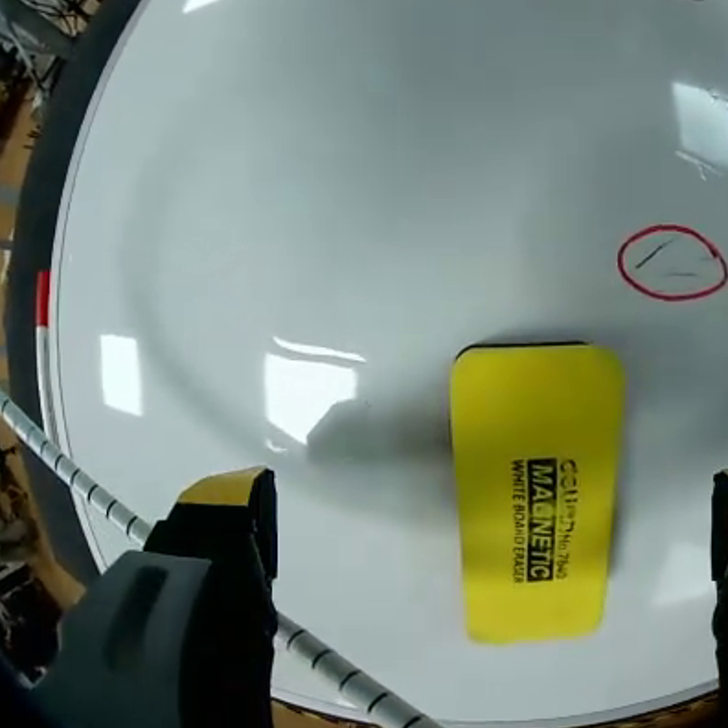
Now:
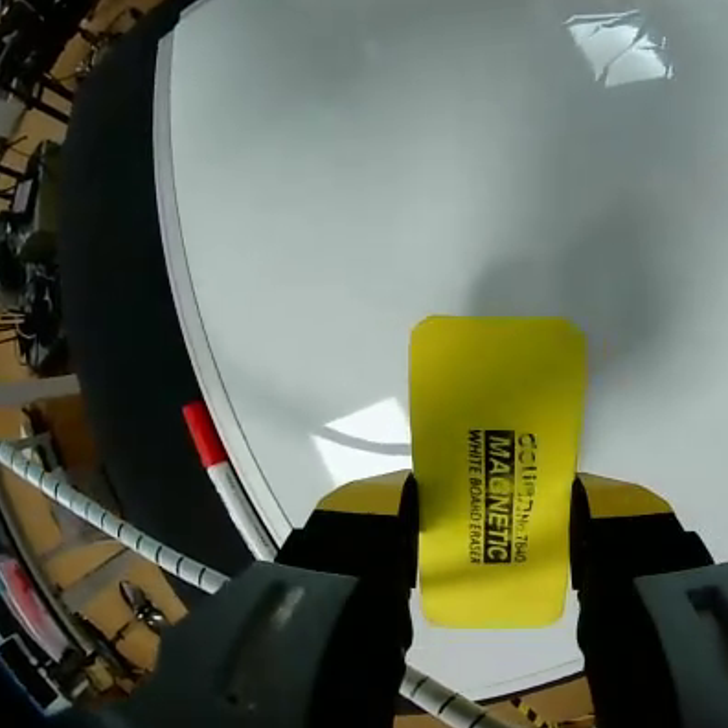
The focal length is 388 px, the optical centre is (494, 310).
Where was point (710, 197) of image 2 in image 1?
[536, 276]
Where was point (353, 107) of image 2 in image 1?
[215, 56]
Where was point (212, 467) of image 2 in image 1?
[40, 327]
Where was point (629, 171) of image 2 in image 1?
[413, 196]
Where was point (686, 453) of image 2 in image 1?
[351, 576]
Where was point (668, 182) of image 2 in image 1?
[467, 230]
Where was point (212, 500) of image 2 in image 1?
[36, 354]
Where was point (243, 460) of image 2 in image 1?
[54, 333]
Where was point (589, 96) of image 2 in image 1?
[425, 85]
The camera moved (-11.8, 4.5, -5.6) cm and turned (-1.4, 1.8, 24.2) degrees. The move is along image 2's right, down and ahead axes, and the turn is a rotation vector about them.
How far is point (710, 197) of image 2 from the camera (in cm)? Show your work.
Same point in image 1: (536, 276)
Lens distortion: too large to triangulate
Depth ≈ 18.8 cm
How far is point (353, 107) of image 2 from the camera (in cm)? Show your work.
Same point in image 1: (215, 56)
Lens distortion: too large to triangulate
Depth ≈ 17.8 cm
